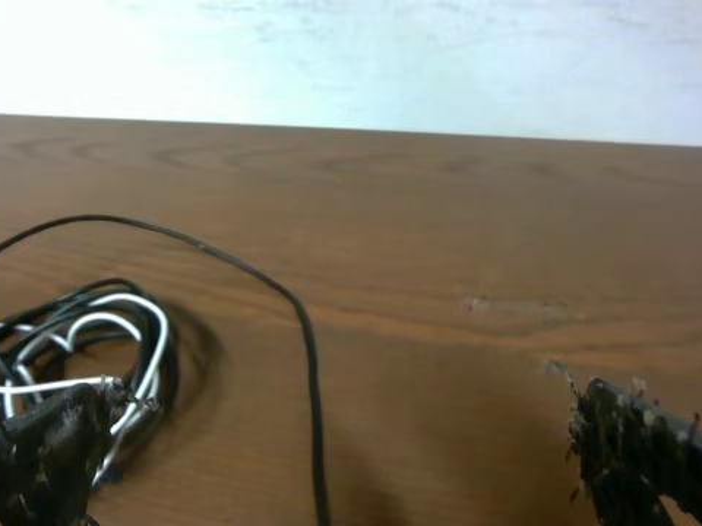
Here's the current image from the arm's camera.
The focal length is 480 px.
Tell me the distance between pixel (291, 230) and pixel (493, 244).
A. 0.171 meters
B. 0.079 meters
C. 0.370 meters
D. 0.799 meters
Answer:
A
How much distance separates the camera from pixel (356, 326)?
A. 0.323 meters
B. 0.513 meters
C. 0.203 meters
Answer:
A
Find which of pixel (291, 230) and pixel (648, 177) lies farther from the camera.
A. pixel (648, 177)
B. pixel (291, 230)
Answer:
A
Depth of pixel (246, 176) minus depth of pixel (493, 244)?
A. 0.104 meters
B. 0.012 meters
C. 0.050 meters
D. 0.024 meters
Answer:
A
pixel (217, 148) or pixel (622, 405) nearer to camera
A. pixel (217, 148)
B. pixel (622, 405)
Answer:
B
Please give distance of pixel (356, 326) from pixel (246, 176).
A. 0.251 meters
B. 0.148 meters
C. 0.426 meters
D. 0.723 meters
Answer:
A
